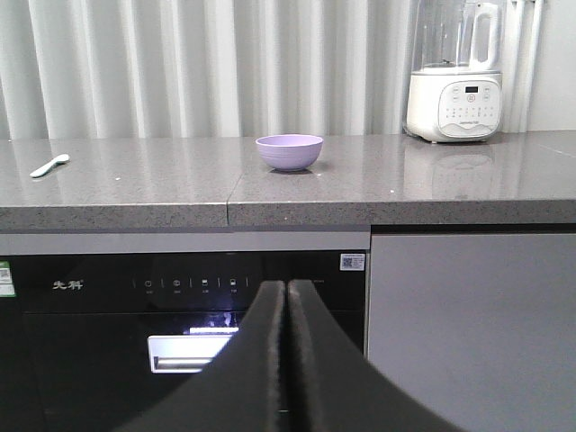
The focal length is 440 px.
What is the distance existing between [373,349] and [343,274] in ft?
0.503

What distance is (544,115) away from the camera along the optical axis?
1266 mm

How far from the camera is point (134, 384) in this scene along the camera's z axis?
821 millimetres

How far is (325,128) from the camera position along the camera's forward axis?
1300mm

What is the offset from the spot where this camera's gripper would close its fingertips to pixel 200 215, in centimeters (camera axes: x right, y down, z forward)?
(-13.5, -1.0, 57.8)

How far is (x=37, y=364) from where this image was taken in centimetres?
81.1

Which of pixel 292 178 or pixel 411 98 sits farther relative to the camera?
pixel 411 98

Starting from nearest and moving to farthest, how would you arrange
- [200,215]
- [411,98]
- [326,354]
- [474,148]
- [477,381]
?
1. [326,354]
2. [200,215]
3. [477,381]
4. [474,148]
5. [411,98]

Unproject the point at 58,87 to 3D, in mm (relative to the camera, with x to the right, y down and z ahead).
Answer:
(-660, -335, 1311)

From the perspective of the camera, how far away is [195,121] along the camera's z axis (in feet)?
4.330

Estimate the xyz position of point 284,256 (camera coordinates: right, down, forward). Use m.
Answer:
(-0.003, 0.089, 0.735)

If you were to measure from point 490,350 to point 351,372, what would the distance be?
80.5 centimetres

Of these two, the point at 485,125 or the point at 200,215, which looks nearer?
the point at 200,215

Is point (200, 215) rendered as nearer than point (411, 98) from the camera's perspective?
Yes

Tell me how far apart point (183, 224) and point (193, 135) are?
26.41 inches

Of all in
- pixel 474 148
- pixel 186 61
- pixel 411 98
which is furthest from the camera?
pixel 186 61

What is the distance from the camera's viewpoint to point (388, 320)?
76.3cm

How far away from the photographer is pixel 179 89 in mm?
1277

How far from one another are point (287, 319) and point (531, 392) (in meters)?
0.875

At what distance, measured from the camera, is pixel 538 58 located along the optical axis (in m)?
1.215

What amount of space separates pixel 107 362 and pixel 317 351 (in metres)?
0.833

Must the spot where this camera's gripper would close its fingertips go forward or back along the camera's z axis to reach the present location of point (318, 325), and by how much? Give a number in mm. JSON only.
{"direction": "back", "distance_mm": 28}

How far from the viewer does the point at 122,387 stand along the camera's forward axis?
0.823 metres

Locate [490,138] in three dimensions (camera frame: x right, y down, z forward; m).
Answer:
(0.529, -0.169, 1.177)

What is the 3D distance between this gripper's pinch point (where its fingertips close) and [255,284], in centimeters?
64.4

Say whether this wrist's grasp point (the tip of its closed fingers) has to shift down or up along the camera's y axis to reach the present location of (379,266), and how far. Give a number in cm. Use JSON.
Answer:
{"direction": "down", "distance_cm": 7.4}

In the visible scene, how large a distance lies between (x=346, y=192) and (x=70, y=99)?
995 mm
